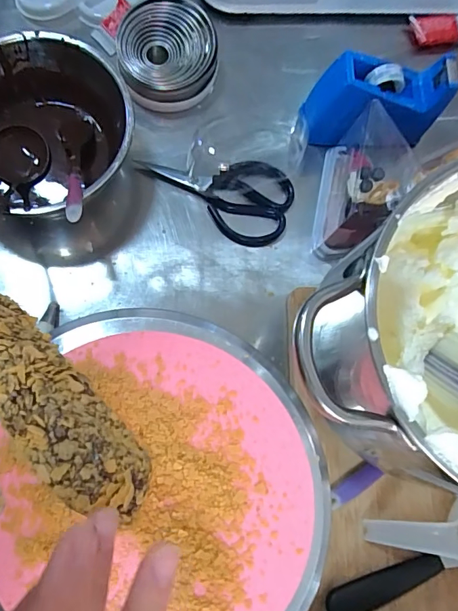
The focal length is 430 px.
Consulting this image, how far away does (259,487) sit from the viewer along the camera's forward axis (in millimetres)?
332

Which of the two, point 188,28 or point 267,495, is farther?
point 188,28

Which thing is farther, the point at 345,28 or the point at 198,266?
the point at 345,28

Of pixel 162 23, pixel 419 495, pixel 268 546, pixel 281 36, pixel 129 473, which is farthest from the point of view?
pixel 281 36

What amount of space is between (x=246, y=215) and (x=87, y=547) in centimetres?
44.6

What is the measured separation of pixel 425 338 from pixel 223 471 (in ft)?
0.675

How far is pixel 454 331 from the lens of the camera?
14.88 inches

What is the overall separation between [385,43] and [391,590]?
67.1 cm

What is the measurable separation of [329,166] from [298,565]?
440 millimetres

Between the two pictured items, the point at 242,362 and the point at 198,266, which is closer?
the point at 242,362

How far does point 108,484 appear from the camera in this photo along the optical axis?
15.9cm

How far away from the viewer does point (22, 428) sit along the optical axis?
0.573 feet

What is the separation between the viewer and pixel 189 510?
1.038ft

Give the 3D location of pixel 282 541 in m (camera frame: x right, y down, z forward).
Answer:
(0.038, 0.181, 0.325)

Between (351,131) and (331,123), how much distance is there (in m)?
0.025

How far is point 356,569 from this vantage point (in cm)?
43.1

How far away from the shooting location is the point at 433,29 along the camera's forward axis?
62.1 cm

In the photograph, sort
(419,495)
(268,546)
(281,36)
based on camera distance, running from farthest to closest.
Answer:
(281,36) → (419,495) → (268,546)

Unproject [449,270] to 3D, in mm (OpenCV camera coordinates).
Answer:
(174, -25, 386)

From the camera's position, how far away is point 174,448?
324 mm

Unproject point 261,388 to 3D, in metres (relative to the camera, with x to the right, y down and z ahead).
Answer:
(0.023, 0.069, 0.352)

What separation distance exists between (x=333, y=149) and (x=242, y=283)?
0.201 meters

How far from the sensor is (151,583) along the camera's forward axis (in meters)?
0.136
